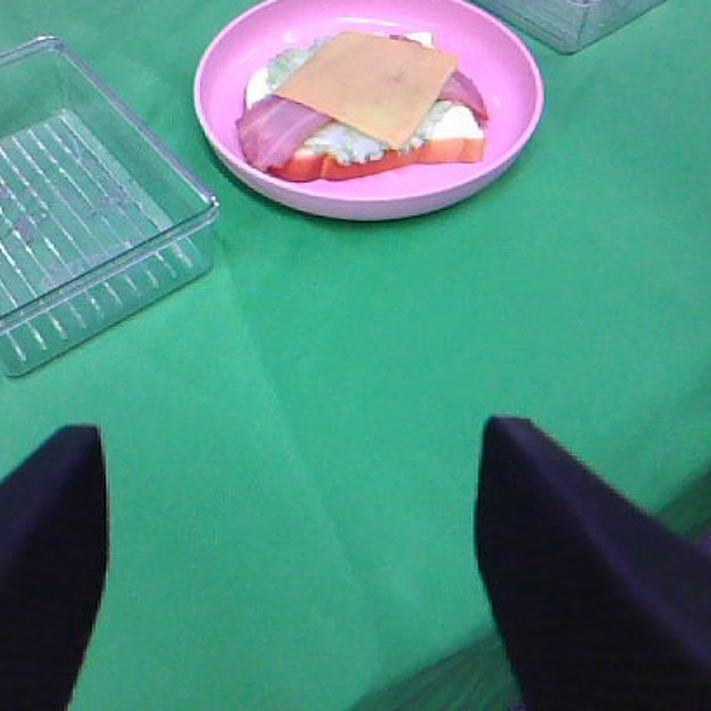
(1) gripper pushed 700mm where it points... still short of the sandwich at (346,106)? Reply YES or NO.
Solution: NO
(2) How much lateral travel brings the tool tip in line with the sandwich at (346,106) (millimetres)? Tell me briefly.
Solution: Laterally, the sandwich at (346,106) lies away from the gripper tips by 41mm to the right.
